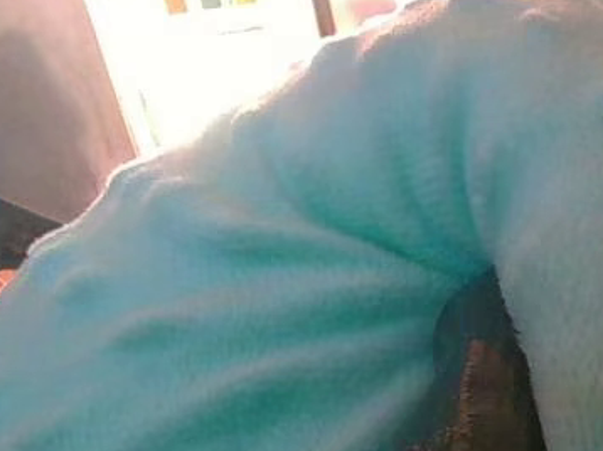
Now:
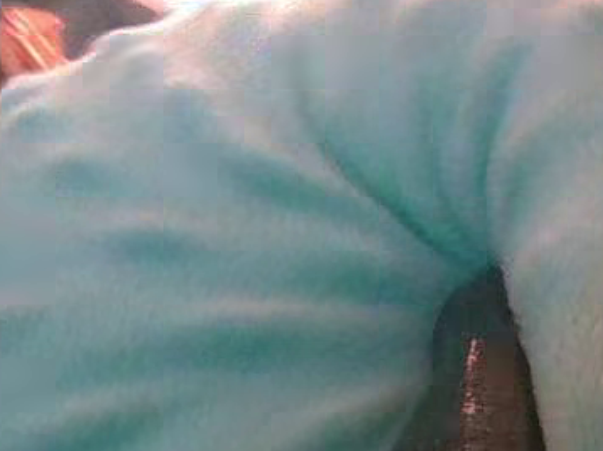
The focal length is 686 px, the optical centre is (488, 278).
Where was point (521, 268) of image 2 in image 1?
moved
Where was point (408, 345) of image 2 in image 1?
moved
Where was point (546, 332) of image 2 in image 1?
moved
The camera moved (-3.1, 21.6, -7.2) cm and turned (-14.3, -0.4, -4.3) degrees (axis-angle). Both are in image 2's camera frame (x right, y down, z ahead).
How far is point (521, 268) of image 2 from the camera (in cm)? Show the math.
Same point in image 1: it moved, so can't triangulate
Depth by eye: about 7.5 cm
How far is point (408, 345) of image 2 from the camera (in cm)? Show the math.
Same point in image 1: it moved, so can't triangulate
Depth by eye: about 10.0 cm
